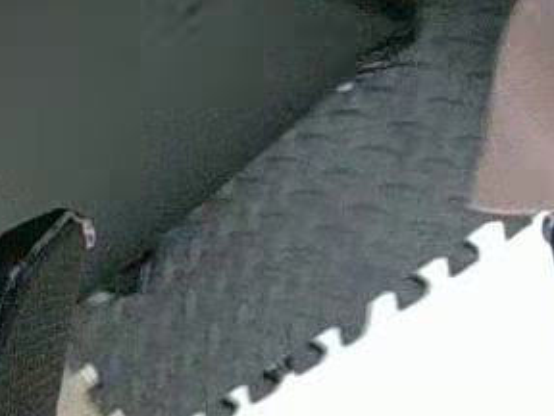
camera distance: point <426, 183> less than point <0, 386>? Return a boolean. false
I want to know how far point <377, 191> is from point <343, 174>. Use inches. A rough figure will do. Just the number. 1
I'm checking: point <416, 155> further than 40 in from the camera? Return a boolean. false
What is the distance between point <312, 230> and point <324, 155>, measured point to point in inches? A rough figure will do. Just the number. 2
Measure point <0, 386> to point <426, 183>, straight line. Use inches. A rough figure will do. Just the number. 20
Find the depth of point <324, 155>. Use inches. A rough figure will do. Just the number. 24
